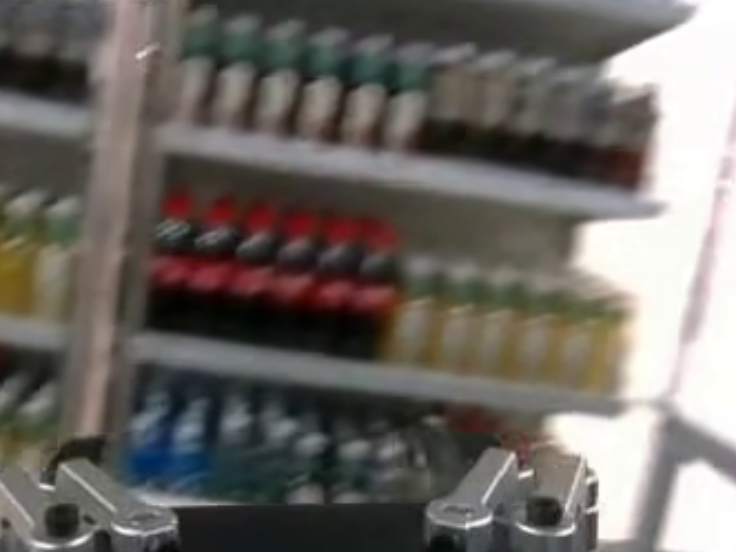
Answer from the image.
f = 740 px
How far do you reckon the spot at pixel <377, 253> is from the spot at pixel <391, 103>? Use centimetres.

25.6 centimetres

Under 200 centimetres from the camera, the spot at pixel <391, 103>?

yes

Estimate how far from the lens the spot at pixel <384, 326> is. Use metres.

1.323 metres

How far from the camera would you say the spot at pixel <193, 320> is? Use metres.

1.250 metres

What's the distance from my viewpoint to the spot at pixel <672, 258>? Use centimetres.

182.7 centimetres

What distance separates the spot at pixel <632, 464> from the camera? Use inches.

75.3 inches

